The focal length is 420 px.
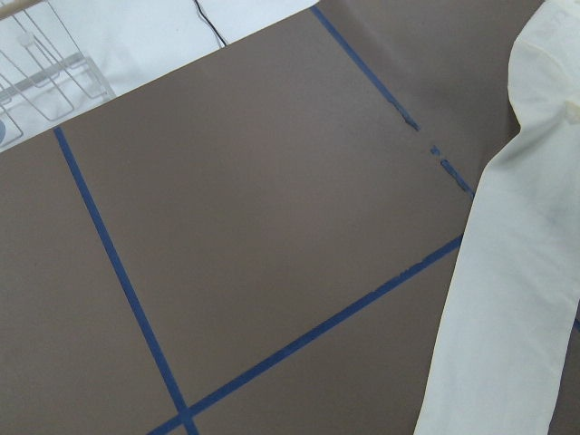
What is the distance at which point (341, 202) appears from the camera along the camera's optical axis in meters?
0.508

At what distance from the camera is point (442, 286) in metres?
0.467

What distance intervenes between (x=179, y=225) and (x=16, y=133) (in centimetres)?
35.5

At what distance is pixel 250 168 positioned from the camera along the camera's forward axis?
0.529 m

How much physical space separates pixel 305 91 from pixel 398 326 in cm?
32.6

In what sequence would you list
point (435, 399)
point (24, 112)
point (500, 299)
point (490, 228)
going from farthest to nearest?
point (24, 112) > point (490, 228) > point (500, 299) > point (435, 399)

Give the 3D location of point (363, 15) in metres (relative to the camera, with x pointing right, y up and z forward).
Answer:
(0.108, 0.301, 0.622)

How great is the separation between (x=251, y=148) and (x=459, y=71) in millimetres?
307

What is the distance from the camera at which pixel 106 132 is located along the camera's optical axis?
1.811ft

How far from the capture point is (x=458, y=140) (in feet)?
1.768

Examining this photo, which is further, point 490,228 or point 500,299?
point 490,228

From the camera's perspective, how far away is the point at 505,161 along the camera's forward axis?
524 millimetres

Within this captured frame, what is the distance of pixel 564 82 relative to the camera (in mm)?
568

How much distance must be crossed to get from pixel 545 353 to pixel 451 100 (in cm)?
32.9

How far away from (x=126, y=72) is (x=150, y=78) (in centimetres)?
4.7

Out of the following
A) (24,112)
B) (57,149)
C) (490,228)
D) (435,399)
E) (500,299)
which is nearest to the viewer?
(435,399)

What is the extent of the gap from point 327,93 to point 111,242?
0.335 metres

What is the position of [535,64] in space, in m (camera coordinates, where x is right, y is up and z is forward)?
(0.338, 0.215, 0.581)

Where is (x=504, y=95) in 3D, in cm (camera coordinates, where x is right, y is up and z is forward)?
(28.7, 16.7, 56.4)

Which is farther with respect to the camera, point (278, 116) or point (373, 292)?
point (278, 116)

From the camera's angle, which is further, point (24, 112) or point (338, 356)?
point (24, 112)

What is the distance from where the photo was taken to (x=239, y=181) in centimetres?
52.2

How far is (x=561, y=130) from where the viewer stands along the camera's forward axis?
539 millimetres
